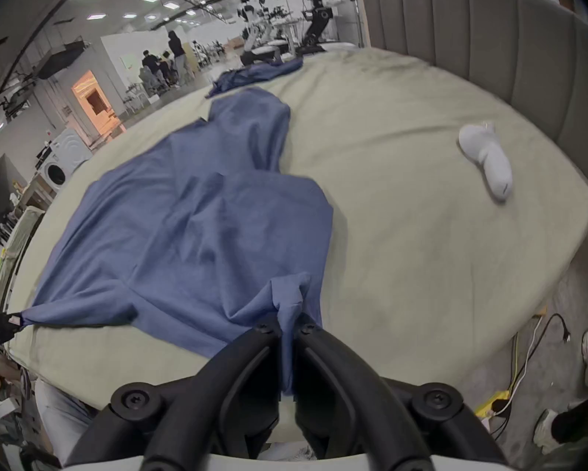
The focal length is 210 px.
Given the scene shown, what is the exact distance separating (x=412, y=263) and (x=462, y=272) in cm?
4.4

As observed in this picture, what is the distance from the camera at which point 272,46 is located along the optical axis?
2.725 m

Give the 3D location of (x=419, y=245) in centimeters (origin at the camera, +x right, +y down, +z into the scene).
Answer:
(10.2, 0.9, 15.3)

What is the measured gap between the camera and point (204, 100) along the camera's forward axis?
578 mm

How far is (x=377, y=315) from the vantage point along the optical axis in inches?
5.09

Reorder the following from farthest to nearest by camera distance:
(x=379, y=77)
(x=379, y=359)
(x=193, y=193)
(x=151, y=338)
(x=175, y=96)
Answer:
(x=175, y=96) > (x=379, y=77) > (x=193, y=193) > (x=151, y=338) > (x=379, y=359)

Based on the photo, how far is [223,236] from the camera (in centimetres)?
17.2

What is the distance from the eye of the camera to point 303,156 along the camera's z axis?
0.252 m

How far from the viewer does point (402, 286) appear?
137mm

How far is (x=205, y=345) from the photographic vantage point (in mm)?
136

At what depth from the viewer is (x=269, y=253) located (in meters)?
0.166

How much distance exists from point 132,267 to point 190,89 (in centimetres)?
503.9

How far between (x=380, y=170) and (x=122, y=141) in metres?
1.001

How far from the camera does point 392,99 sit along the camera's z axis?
0.315 m

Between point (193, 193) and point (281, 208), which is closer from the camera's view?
point (281, 208)

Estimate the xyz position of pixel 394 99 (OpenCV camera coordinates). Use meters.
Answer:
(0.192, -0.253, 0.313)

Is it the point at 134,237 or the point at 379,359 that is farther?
the point at 134,237

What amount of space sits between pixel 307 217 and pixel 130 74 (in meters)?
7.502

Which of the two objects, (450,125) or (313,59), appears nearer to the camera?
(450,125)

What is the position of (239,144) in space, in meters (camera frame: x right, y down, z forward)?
(-0.076, -0.127, 0.269)

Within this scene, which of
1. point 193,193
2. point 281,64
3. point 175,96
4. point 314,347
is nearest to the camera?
point 314,347

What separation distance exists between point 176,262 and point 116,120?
753.2cm

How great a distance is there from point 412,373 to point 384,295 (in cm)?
5.8
